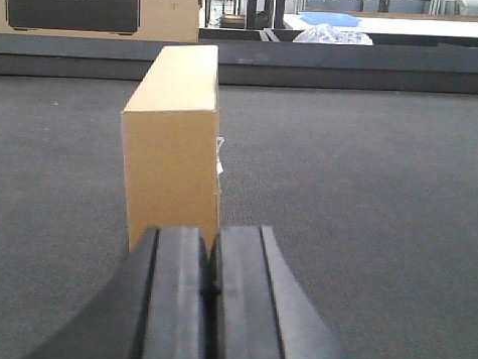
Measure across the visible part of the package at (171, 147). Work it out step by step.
True span ~ 5.4 cm
Endpoints: (123, 147), (216, 147)
Span in pixels = 216 - 123 = 93 px
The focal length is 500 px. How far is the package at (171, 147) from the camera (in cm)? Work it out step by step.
Depth = focal length * true span / span in pixels = 500 * 5.4 / 93 = 29.0 cm
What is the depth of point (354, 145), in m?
0.665
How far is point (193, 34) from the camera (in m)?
0.964
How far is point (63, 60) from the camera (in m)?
0.937
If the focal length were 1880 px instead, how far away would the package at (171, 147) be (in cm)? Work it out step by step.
Depth = focal length * true span / span in pixels = 1880 * 5.4 / 93 = 109.2 cm
